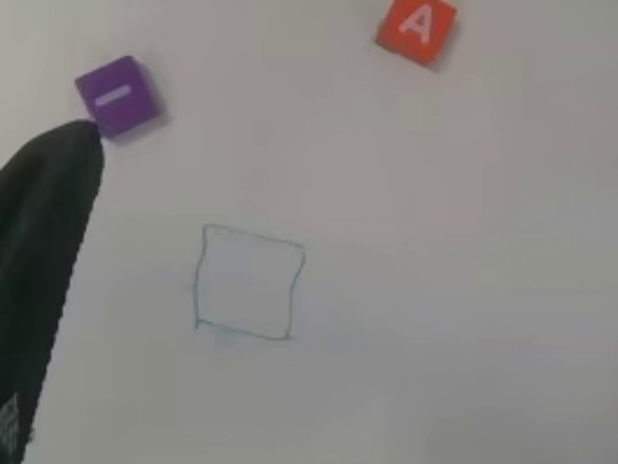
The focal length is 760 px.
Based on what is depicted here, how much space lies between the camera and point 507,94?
381mm

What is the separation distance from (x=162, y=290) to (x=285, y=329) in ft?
0.207

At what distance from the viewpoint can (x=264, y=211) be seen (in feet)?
1.227

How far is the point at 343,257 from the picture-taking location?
1.233 feet

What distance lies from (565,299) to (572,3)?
15.3 centimetres

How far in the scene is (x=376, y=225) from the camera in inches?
14.84

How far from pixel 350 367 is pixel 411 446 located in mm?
49

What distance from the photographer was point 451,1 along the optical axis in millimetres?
380

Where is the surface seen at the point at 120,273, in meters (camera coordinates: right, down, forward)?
(-0.091, 0.020, 0.370)

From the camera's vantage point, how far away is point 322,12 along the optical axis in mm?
377

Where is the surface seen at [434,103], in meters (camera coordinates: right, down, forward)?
(0.064, -0.065, 0.379)

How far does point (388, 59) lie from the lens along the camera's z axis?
0.378 meters

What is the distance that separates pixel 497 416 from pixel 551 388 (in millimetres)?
31

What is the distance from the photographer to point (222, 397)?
0.372 meters

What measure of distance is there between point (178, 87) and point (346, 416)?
181 mm

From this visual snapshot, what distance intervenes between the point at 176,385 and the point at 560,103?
0.782ft

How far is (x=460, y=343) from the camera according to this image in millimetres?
378

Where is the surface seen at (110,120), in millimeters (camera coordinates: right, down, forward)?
(-93, -53, 355)
